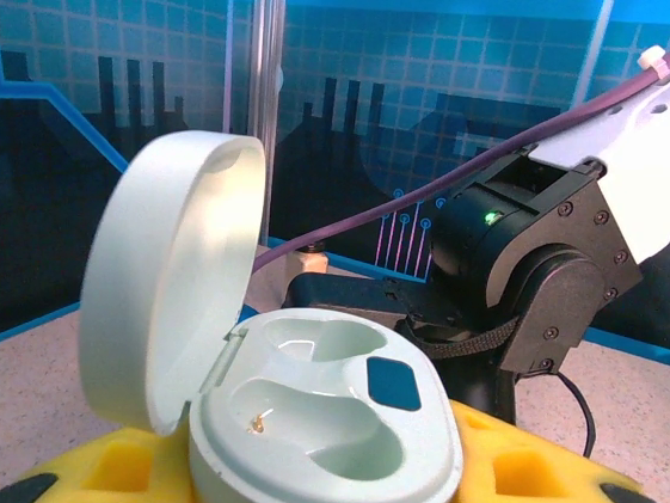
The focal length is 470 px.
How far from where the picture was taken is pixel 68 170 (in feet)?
1.81

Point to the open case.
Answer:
[331,422]

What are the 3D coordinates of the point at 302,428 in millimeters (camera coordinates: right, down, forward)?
(-5, 26, 68)

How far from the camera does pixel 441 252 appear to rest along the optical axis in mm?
239

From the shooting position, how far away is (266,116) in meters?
0.84

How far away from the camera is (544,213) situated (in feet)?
0.61

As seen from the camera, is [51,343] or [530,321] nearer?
[530,321]

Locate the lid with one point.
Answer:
(165,284)

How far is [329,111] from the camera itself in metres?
0.80

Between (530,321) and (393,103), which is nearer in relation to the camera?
(530,321)

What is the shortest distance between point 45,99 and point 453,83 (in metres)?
0.55

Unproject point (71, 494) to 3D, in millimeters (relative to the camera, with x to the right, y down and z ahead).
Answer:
(-33, 30, 55)

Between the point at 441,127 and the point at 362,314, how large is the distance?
1.954ft

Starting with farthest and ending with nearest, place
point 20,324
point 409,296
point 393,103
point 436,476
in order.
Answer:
point 393,103 > point 20,324 > point 409,296 > point 436,476

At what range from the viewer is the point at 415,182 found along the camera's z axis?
0.77 metres

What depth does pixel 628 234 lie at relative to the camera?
19.7cm

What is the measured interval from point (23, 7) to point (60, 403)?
0.40 m

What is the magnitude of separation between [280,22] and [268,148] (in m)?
0.21

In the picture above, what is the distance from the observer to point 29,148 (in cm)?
50.1
